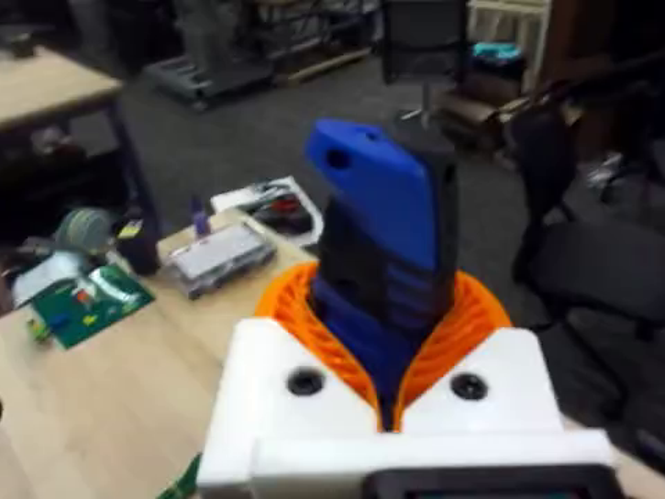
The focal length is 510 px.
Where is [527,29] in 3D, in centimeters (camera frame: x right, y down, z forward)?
(112.4, -127.2, 283.3)

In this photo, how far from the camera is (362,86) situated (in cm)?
393.9

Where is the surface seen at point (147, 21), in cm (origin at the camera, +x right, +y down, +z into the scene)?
(-158.4, -196.8, 447.4)

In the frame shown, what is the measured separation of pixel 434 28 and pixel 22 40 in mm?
2040

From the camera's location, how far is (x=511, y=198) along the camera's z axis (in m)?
2.618

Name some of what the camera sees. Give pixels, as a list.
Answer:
- blue screwdriver (387, 229)

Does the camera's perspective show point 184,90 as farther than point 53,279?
Yes

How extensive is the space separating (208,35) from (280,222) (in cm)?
293.5

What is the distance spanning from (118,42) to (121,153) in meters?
2.872

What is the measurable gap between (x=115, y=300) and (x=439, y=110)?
237.0 centimetres

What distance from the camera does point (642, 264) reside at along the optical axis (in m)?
1.537

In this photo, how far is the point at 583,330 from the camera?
191.7cm

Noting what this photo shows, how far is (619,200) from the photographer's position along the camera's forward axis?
2.648 metres

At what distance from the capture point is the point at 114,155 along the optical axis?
7.368 ft

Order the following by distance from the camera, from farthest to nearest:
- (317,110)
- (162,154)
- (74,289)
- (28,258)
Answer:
(317,110) > (162,154) > (28,258) > (74,289)

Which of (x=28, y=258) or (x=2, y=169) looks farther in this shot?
(x=2, y=169)

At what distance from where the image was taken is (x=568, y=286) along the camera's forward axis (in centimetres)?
149.0

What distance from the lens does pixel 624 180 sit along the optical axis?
9.162 feet
